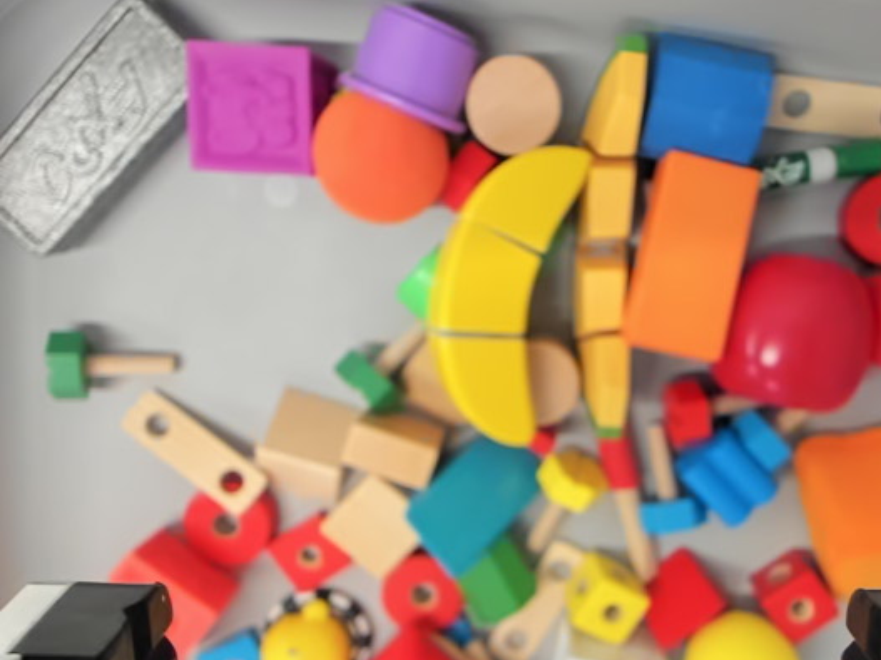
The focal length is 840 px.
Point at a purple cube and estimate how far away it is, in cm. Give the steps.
Pixel: (254, 106)
Edges: (187, 105), (322, 110)
Apparent span = sqrt((322 - 187)^2 + (110 - 105)^2) = 135 px
Physical span ≈ 5.9 cm
Depth = focal length * physical span / apparent span = 840 * 5.9 / 135 = 36.7 cm
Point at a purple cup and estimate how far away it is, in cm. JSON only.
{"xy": [413, 64], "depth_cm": 36.5}
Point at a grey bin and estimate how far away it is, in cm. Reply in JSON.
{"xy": [268, 284], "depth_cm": 45.2}
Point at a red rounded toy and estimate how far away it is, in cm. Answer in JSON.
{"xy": [799, 331], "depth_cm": 39.0}
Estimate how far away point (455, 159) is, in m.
0.406
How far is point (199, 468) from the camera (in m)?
0.455
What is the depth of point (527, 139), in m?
0.390
